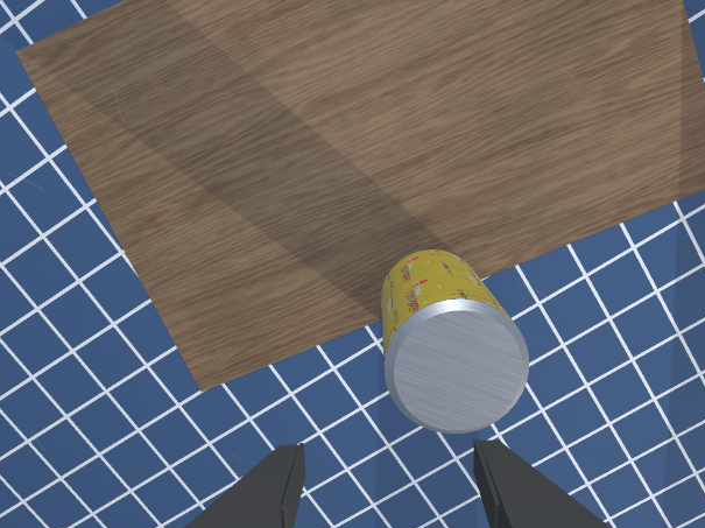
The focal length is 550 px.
Report the distance the can at pixel <449, 345> lies ahead of the fingertips along the gripper's heading. (in inches)
3.9 inches ahead.
To get my fingers lined up with the can at pixel <449, 345>, which way and how far do I move sideways? (in inches)
Estimate: 1.1 inches right.
what depth is point <647, 398> at
(in inches)
15.1 inches.
